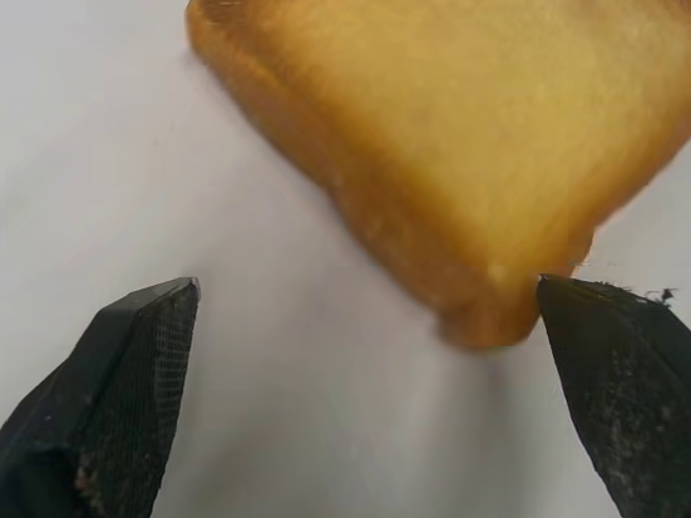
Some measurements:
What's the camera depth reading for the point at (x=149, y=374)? around 7.5 centimetres
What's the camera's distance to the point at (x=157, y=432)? around 7.8 centimetres
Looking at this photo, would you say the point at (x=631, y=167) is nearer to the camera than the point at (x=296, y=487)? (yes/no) no
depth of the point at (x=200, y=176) around 12.3 centimetres
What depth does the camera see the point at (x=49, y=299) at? around 10.6 centimetres
